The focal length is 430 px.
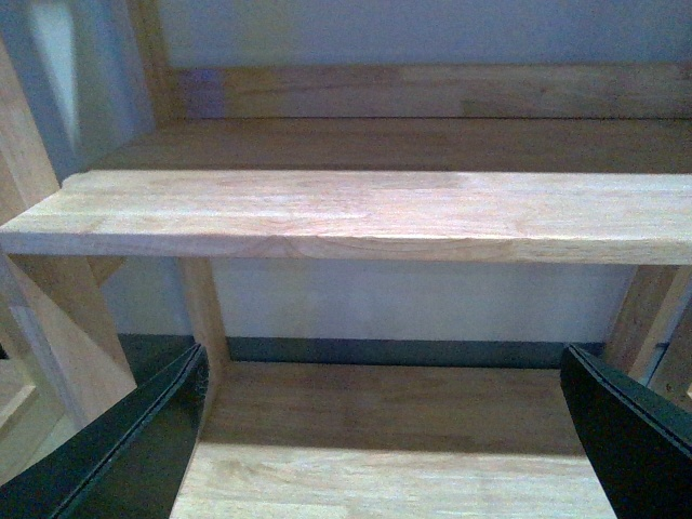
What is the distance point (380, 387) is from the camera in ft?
2.15

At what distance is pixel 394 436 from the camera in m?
0.58

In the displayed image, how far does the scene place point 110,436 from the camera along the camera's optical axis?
70 millimetres

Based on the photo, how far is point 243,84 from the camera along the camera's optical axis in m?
0.48

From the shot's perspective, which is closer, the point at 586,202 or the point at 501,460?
the point at 586,202

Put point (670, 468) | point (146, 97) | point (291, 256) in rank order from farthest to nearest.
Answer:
point (146, 97), point (291, 256), point (670, 468)

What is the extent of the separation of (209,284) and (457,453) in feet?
1.36

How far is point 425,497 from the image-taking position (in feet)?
1.64

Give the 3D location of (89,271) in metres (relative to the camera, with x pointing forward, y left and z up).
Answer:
(0.333, 0.200, -0.006)

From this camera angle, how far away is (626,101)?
46.3cm

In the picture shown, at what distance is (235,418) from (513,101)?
545 millimetres

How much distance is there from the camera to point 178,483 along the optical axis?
0.09m

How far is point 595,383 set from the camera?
3.39 inches

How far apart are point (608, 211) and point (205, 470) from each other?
20.95 inches

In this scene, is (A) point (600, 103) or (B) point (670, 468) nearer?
(B) point (670, 468)

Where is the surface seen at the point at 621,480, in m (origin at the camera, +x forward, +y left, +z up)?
(0.081, -0.052, -0.041)

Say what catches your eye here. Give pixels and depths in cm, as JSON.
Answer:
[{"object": "bare wooden shelf board", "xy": [357, 211], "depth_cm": 27.6}]

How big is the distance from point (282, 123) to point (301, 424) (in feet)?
1.31
